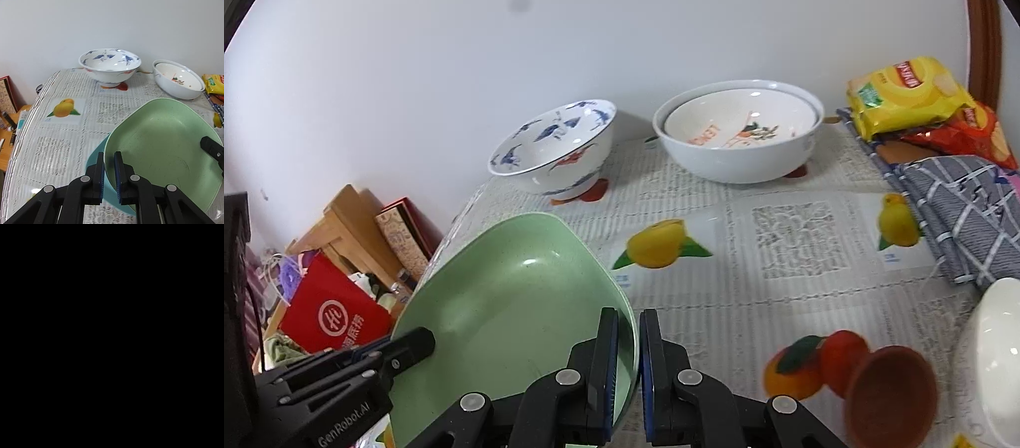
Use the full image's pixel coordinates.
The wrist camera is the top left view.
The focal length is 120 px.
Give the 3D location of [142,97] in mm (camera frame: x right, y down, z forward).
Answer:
(88, -43, 333)

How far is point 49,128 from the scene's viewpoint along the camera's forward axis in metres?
0.25

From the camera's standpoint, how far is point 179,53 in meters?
0.39

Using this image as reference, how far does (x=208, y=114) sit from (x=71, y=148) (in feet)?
1.37

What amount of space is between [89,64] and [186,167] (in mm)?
372

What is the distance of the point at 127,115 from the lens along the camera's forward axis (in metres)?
0.28

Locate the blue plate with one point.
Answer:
(95, 157)

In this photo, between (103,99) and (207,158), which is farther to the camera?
(103,99)

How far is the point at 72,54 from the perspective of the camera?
0.40m

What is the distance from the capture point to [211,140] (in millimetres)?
116

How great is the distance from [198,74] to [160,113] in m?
0.47

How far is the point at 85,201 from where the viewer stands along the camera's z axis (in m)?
0.06

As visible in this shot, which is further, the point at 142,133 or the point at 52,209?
the point at 142,133

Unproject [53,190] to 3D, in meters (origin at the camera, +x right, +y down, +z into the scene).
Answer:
(-0.037, 0.049, 0.057)

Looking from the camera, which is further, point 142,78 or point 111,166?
point 142,78

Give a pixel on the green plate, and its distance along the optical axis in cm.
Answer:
(161, 145), 13.9 cm

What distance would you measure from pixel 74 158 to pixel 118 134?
0.12 meters

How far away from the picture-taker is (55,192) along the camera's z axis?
56mm

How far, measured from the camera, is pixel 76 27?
1.082 feet
